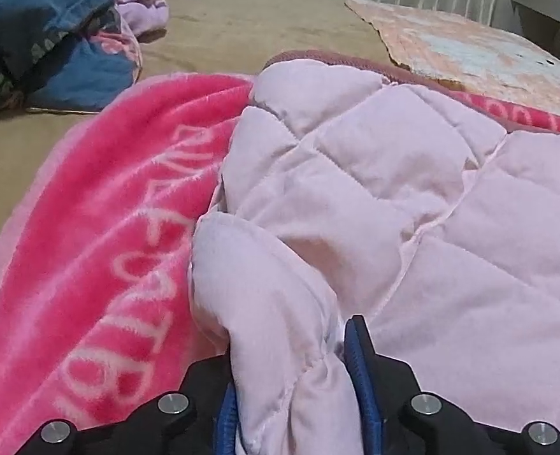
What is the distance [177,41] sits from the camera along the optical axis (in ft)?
2.169

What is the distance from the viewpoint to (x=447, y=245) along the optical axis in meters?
0.141

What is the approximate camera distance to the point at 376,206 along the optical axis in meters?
0.144

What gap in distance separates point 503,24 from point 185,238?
2.861 m

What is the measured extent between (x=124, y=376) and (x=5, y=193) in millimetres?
247

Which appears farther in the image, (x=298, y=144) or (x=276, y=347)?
(x=298, y=144)

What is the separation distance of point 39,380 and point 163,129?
0.243m

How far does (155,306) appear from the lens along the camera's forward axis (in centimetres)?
20.5

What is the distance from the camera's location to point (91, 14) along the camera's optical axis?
47.3 cm

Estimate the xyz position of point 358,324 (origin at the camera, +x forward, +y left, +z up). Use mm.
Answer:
(109, -23, -28)

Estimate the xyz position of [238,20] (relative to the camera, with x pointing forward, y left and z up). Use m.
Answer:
(0.803, 0.098, 0.471)

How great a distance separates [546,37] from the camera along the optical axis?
1.904m

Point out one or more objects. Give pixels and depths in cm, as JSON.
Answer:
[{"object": "bright pink fleece blanket", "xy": [94, 239], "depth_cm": 24.6}, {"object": "pale pink quilted jacket", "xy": [521, 239], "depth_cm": 13.8}]

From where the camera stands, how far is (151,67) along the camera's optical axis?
545 millimetres

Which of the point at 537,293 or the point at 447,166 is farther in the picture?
the point at 447,166

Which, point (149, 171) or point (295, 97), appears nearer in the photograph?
point (295, 97)

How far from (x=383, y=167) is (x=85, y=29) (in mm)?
521

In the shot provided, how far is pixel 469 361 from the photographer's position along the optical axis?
0.354ft
